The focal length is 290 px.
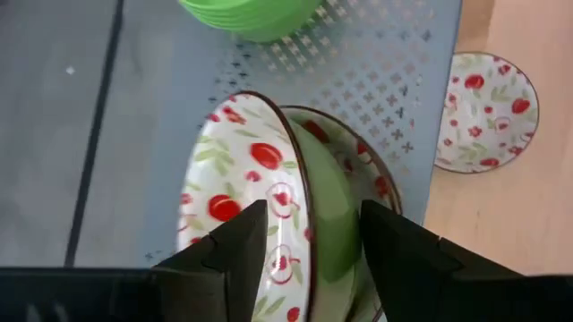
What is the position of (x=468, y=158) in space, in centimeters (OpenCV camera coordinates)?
(18.9, -0.6, 30.3)

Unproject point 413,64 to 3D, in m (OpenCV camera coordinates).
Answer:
(0.088, -0.071, 0.205)

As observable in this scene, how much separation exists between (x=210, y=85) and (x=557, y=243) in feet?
1.256

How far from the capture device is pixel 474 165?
0.287 meters

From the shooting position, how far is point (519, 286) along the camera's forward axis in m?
0.043

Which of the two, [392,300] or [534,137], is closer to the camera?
[392,300]

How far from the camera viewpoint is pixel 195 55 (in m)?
0.254

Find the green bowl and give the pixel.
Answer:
[327,224]

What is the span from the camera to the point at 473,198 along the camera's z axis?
0.325 m

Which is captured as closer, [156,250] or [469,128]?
[156,250]

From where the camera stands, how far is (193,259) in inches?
2.41

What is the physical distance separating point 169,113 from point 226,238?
21.4 centimetres

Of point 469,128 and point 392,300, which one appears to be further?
point 469,128

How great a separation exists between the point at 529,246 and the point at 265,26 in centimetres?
34.7

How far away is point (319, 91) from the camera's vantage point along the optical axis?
8.76 inches

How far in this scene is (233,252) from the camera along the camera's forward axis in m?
0.065

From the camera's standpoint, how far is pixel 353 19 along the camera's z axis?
21.9 cm

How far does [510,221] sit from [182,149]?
349 mm
